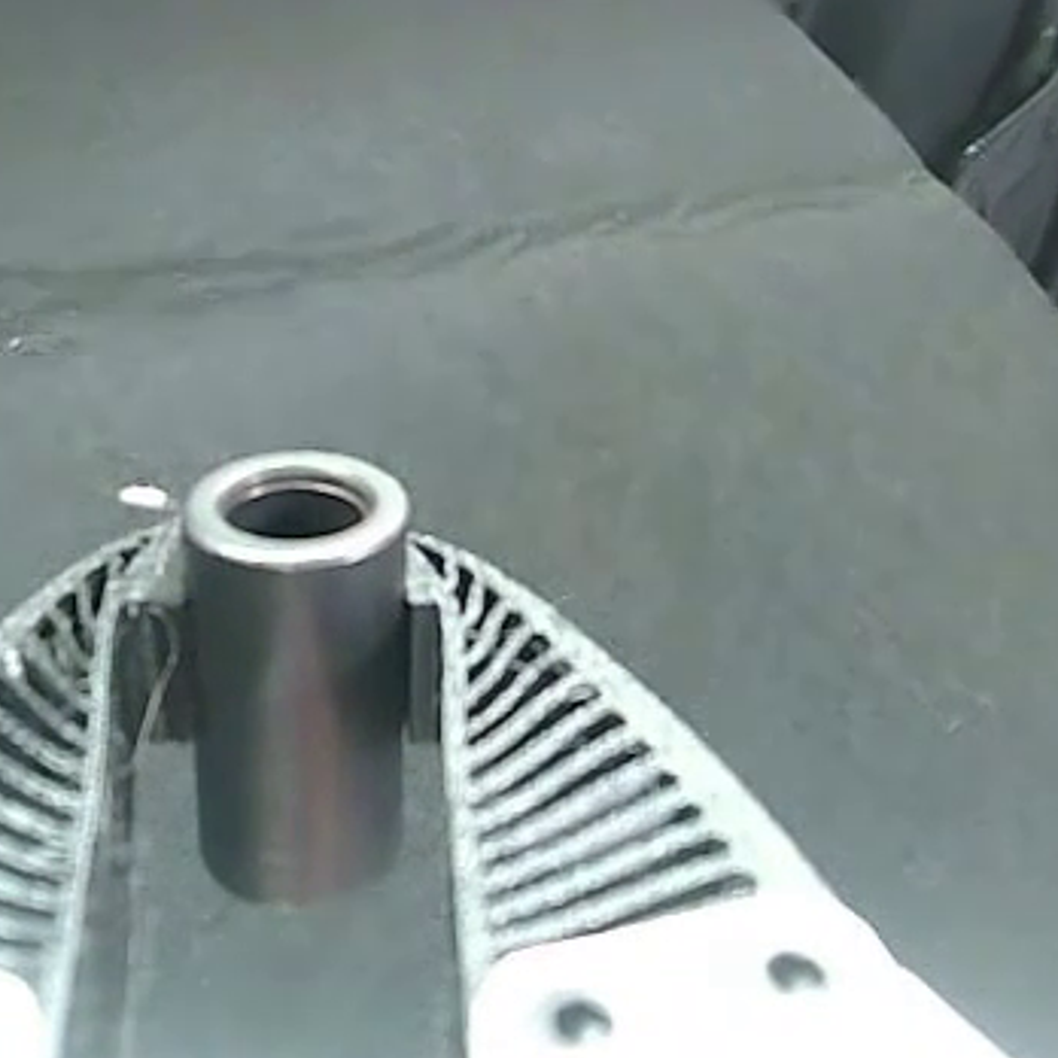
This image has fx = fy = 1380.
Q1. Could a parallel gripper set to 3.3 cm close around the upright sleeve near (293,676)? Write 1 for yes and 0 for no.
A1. 1

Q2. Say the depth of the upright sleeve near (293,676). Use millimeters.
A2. 118

